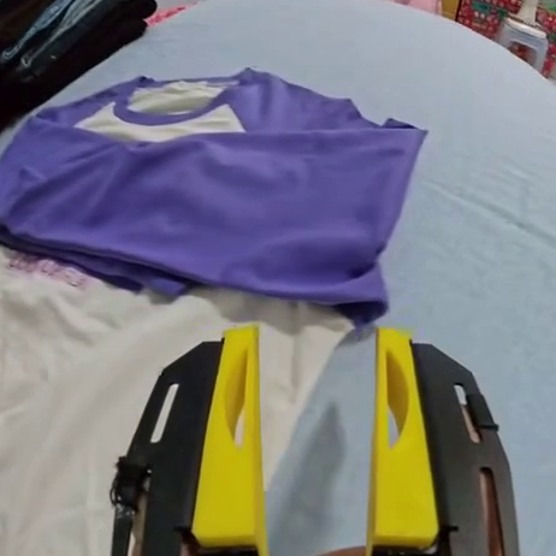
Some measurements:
- pixel (x=364, y=78) range from camera (cm): 44.0
- camera-to-pixel (x=537, y=151) distance (cm): 33.8
- point-to-point distance pixel (x=206, y=287)–pixel (x=364, y=78) (cm): 38.0
- farther from lens, pixel (x=324, y=312) or pixel (x=205, y=94): pixel (x=205, y=94)
- pixel (x=206, y=287) observed depth (cm): 28.0
